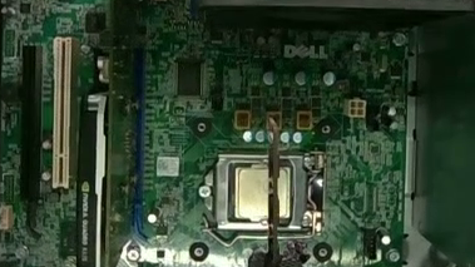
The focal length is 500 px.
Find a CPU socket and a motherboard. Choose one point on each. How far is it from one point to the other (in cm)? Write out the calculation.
CPU socket: pixel (237, 179), depth ≈ 29.4 cm
Motherboard: pixel (139, 104), depth ≈ 28.8 cm
Difference in the image plane ≈ 7.2 cm
Depth difference = 29.4 − 28.8 = 0.6 cm
Straight-line distance = √(difference in the image plane² + depth difference²) = √(7.2² + 0.6²) = 7.2 cm
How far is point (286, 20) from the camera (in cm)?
22.2
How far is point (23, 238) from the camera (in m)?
0.293
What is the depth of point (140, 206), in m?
0.290
